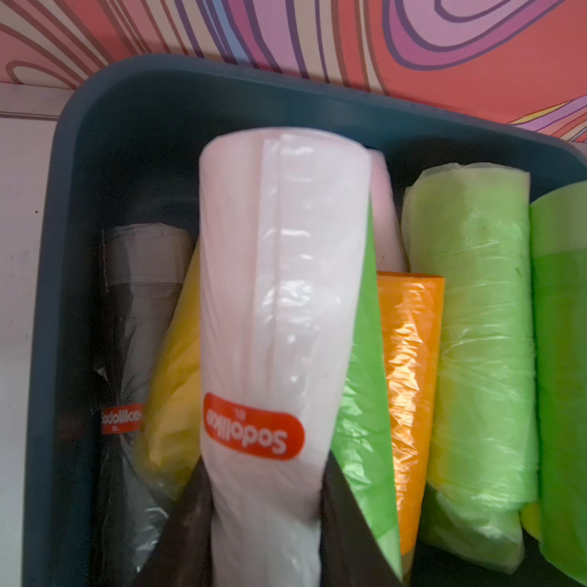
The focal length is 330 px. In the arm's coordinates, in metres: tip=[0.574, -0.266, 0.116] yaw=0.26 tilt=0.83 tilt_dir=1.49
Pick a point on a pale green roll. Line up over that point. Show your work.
Pale green roll: at (464, 214)
Spot straight below the gripper: (256, 474)
Offset right in the image ≈ 0.108 m
Offset up in the image ≈ 0.098 m
Image right, in the arm's axes = (cos(yaw), sin(yaw)) = (cos(0.26), sin(0.26)) = (0.966, 0.257)
Image up, in the arm's axes = (-sin(yaw), cos(yaw)) = (-0.257, 0.966)
Move = offset right * image right + offset up * image up = 0.108 * (0.966, 0.257) + 0.098 * (-0.257, 0.966) = (0.079, 0.122) m
Target = tip + move = (0.574, -0.266) + (0.079, 0.122) = (0.653, -0.144) m
Length of the move = sqrt(0.079^2 + 0.122^2) = 0.145 m
Lined up before the move (within 0.02 m)? 0.145 >= 0.02, so no
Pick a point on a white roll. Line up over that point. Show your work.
White roll: at (285, 180)
Spot straight below the gripper: (256, 474)
Offset right in the image ≈ -0.008 m (measured in the arm's xy plane; from this camera angle, the point appears right of the landing spot)
Offset up in the image ≈ 0.062 m
Image right, in the arm's axes = (cos(yaw), sin(yaw)) = (cos(0.26), sin(0.26)) = (0.966, 0.257)
Image up, in the arm's axes = (-sin(yaw), cos(yaw)) = (-0.257, 0.966)
Move = offset right * image right + offset up * image up = -0.008 * (0.966, 0.257) + 0.062 * (-0.257, 0.966) = (-0.024, 0.058) m
Target = tip + move = (0.574, -0.266) + (-0.024, 0.058) = (0.550, -0.208) m
Length of the move = sqrt((-0.024)^2 + 0.058^2) = 0.063 m
Lined up before the move (within 0.02 m)? 0.063 >= 0.02, so no
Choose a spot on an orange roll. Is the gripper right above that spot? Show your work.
Orange roll: at (409, 294)
Spot straight below the gripper: (256, 474)
Offset right in the image ≈ 0.069 m
Offset up in the image ≈ 0.058 m
Image right, in the arm's axes = (cos(yaw), sin(yaw)) = (cos(0.26), sin(0.26)) = (0.966, 0.257)
Image up, in the arm's axes = (-sin(yaw), cos(yaw)) = (-0.257, 0.966)
Move = offset right * image right + offset up * image up = 0.069 * (0.966, 0.257) + 0.058 * (-0.257, 0.966) = (0.052, 0.074) m
Target = tip + move = (0.574, -0.266) + (0.052, 0.074) = (0.626, -0.192) m
Length of the move = sqrt(0.052^2 + 0.074^2) = 0.090 m
Lined up (within 0.02 m)? 0.090 >= 0.02, so no
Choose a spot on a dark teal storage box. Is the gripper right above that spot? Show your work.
Dark teal storage box: at (142, 119)
Spot straight below the gripper: (256, 474)
Offset right in the image ≈ -0.044 m
Offset up in the image ≈ 0.139 m
Image right, in the arm's axes = (cos(yaw), sin(yaw)) = (cos(0.26), sin(0.26)) = (0.966, 0.257)
Image up, in the arm's axes = (-sin(yaw), cos(yaw)) = (-0.257, 0.966)
Move = offset right * image right + offset up * image up = -0.044 * (0.966, 0.257) + 0.139 * (-0.257, 0.966) = (-0.078, 0.123) m
Target = tip + move = (0.574, -0.266) + (-0.078, 0.123) = (0.496, -0.143) m
Length of the move = sqrt((-0.078)^2 + 0.123^2) = 0.146 m
Lined up (within 0.02 m)? 0.146 >= 0.02, so no
